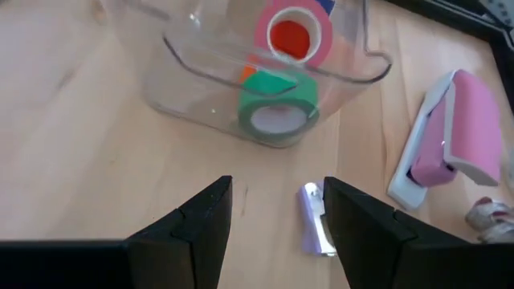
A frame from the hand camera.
The gripper should back off from the pink stapler seen at (454,141); which way should it move sideways?
A: left B: right
A
When the pink stapler seen at (454,141) is moved to the purple staple remover seen at (316,245), does it go right or left in the photo?
A: right B: left
B
which way does the purple staple remover seen at (316,245) move in the image to get to the pink stapler seen at (454,141), up or down?
A: down B: up
B
